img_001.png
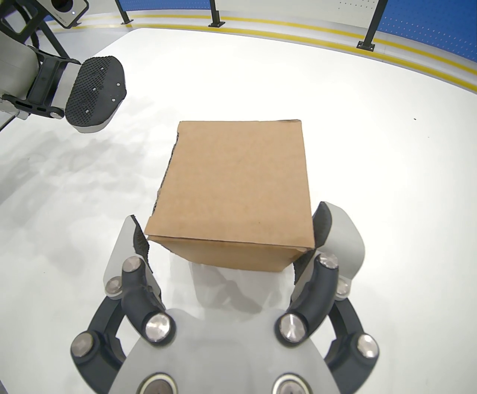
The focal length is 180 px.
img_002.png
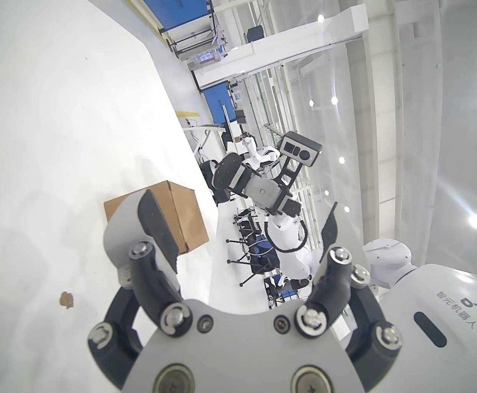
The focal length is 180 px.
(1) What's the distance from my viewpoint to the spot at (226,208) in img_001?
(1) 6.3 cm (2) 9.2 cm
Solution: 2
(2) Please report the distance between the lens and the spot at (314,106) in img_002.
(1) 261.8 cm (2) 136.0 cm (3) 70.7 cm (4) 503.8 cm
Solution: 4
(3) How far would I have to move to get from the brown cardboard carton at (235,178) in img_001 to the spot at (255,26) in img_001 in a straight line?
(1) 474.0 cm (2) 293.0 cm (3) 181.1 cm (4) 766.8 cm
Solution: 3
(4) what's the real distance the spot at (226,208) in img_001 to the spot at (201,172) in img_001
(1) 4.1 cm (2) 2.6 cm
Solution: 2
